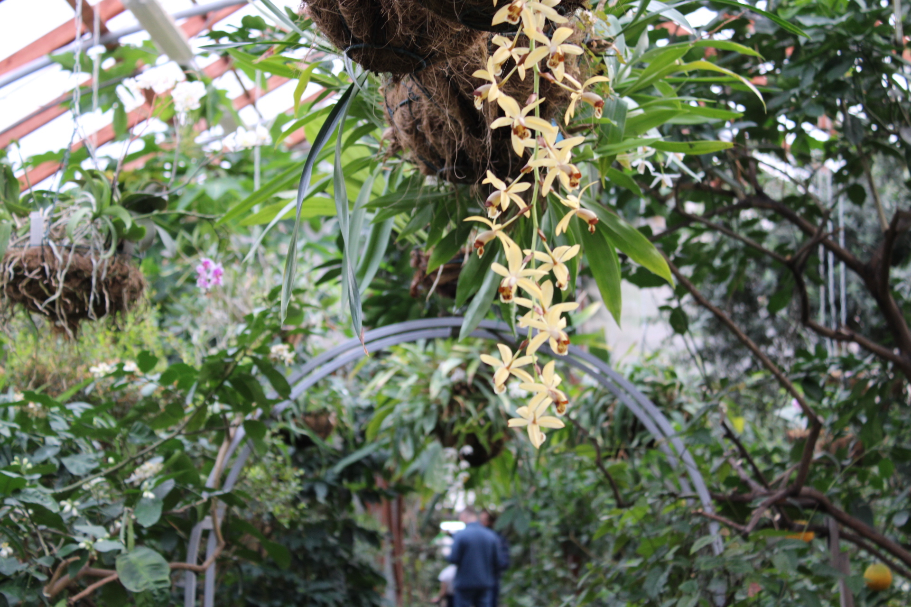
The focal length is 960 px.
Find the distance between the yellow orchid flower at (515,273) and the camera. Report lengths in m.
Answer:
1.016 metres
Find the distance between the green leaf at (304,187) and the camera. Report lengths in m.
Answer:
1.141 metres
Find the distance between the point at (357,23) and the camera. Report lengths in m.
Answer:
1.104 metres
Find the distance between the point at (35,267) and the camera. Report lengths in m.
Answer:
1.711 metres
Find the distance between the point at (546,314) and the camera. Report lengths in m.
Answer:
1.001 metres
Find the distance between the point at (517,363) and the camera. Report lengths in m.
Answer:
1.018 metres
